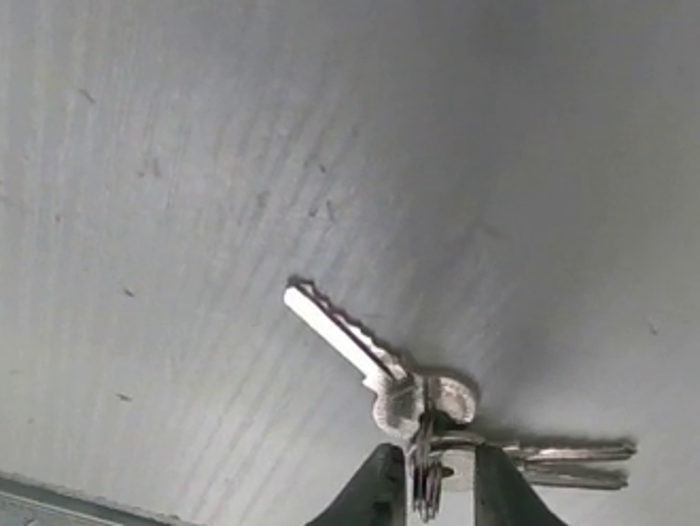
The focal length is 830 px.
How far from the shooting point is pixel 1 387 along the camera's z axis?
165 mm

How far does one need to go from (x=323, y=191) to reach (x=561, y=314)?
0.043m

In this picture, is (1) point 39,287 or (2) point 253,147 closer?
(2) point 253,147

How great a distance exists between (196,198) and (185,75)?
0.065 feet

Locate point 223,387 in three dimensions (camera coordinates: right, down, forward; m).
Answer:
(-0.023, 0.023, 0.156)

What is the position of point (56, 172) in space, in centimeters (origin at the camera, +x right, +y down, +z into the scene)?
(-4.2, -1.3, 12.7)

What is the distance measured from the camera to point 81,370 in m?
0.158

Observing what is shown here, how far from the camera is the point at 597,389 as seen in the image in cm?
14.3

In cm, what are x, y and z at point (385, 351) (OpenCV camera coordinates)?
(0.6, 1.5, 14.3)

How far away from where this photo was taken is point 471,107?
0.110 m

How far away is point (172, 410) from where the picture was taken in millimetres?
163

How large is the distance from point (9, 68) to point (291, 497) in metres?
0.104

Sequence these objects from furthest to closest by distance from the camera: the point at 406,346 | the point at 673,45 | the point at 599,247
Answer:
1. the point at 406,346
2. the point at 599,247
3. the point at 673,45

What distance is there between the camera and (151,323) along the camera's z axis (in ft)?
0.482

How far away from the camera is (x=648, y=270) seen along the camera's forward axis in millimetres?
124

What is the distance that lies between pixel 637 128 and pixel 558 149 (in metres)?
0.011

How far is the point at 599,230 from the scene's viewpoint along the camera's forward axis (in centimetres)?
12.0

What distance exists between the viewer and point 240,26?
10.8 cm

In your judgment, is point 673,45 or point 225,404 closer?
point 673,45

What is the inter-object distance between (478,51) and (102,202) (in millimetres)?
61

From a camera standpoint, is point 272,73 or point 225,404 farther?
point 225,404

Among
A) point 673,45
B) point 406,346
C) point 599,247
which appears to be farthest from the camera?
point 406,346

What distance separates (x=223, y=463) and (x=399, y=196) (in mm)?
81
